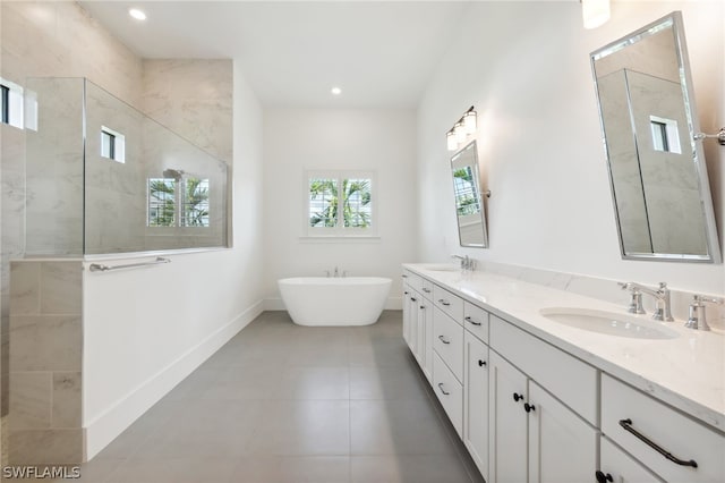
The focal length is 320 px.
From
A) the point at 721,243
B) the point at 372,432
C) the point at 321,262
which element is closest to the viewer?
the point at 721,243

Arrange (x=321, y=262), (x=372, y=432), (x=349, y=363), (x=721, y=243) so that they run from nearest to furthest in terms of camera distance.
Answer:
(x=721, y=243) → (x=372, y=432) → (x=349, y=363) → (x=321, y=262)

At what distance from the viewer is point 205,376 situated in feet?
8.34

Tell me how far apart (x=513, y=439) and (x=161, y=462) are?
1.66 m

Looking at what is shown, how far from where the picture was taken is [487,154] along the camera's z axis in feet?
8.09

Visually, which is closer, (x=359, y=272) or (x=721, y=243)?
(x=721, y=243)

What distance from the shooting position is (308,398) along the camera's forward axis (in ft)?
7.14

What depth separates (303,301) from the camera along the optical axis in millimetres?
3957

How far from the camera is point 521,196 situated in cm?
202

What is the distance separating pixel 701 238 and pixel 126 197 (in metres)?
3.30

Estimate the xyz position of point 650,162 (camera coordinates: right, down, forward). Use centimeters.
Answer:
(105, -29, 114)

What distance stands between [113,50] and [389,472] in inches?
172

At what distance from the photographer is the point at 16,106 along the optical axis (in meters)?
2.11

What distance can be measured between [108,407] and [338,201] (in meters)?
3.69

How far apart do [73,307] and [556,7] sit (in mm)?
2963

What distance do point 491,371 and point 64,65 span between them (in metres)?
3.82

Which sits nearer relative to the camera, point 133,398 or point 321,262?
point 133,398

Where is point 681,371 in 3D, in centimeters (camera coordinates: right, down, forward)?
(64, 26, 63)

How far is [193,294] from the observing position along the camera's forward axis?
9.12 feet

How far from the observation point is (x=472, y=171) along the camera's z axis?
2623 mm

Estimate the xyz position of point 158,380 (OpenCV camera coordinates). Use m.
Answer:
(-1.43, 0.97, 2.20)

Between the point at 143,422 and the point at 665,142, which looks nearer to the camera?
the point at 665,142

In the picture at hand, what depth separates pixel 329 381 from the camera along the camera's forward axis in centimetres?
243
